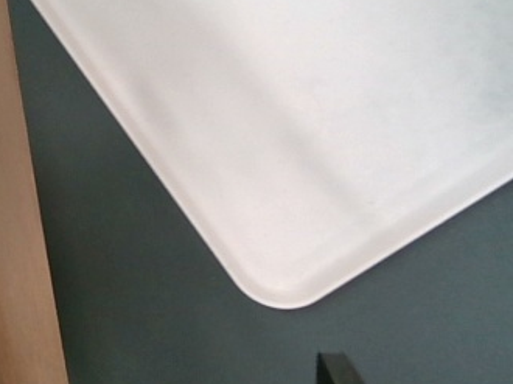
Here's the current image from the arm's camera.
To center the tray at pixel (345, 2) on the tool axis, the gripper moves 0.106 m right and 0.117 m up.
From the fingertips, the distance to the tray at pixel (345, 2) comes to 0.254 m.
